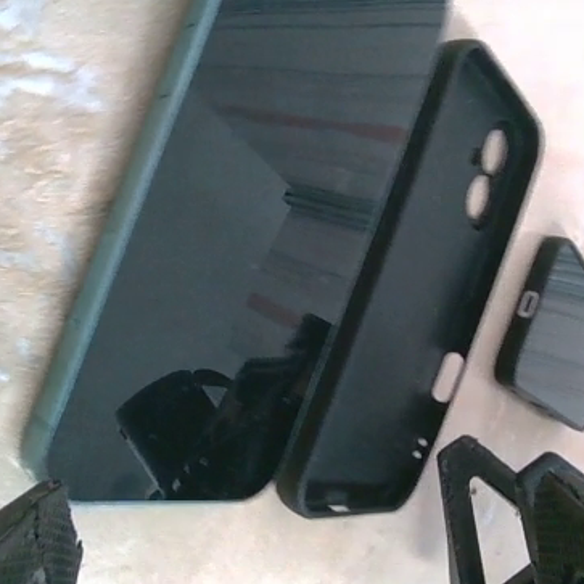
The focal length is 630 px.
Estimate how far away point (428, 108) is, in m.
0.183
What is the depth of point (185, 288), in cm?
12.7
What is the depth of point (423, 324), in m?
0.215
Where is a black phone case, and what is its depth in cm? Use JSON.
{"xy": [366, 433], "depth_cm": 20.5}
